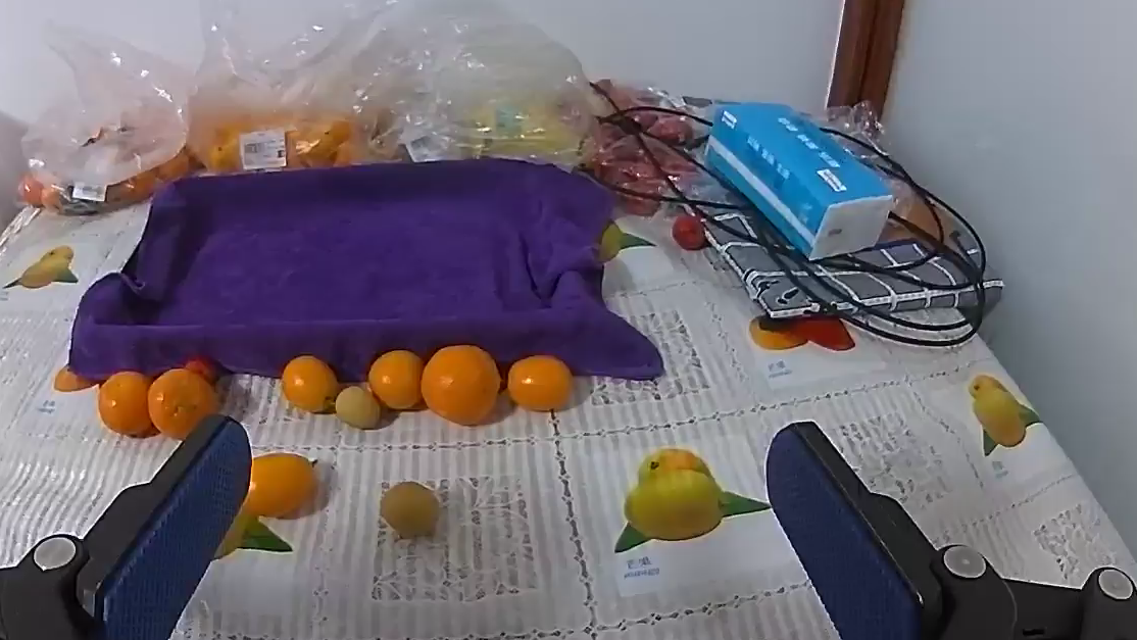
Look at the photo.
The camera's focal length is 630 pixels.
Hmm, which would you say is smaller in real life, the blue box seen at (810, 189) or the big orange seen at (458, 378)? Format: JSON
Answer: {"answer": "big orange"}
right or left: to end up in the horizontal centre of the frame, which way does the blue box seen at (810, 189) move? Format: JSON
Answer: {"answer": "left"}
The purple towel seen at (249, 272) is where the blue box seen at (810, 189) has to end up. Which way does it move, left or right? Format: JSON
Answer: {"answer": "left"}
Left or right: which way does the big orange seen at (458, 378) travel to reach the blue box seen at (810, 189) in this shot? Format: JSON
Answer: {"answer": "right"}
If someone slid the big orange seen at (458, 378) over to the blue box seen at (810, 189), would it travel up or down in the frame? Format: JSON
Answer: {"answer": "up"}
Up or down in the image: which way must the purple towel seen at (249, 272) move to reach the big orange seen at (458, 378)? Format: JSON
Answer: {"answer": "down"}
